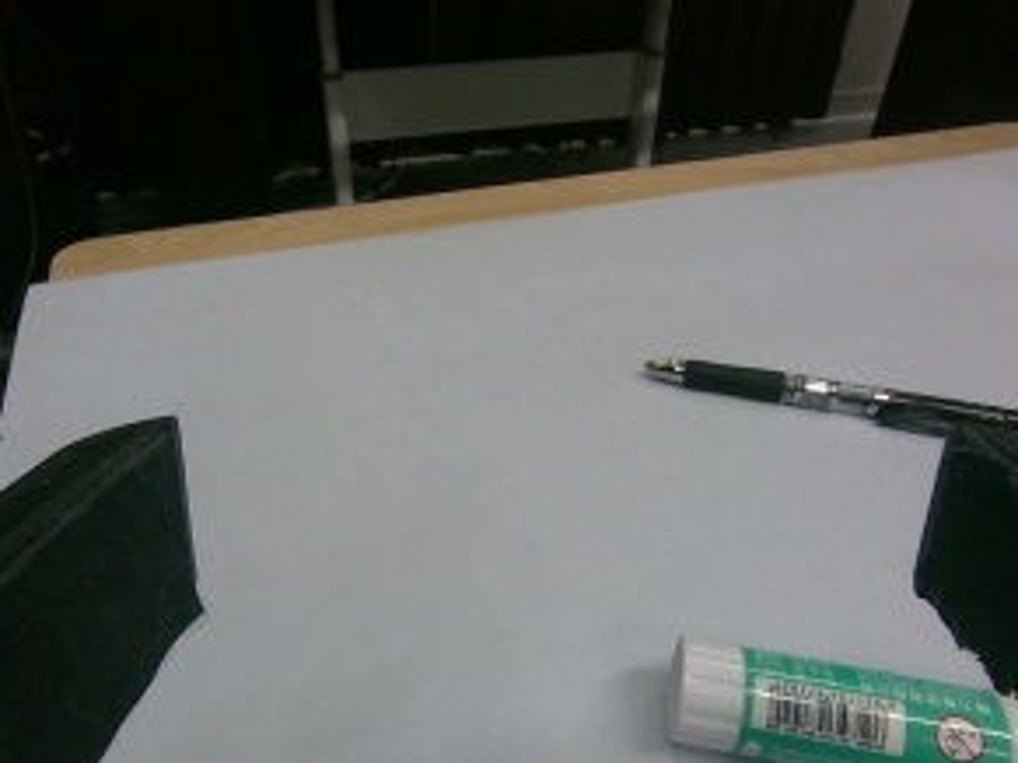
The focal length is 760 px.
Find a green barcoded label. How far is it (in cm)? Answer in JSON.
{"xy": [865, 726], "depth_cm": 16.9}
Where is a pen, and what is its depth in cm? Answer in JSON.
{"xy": [918, 411], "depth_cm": 28.7}
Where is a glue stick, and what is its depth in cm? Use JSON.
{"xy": [939, 740], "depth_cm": 16.7}
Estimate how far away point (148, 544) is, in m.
0.080
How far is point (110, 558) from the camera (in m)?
0.073
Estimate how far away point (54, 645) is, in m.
0.065
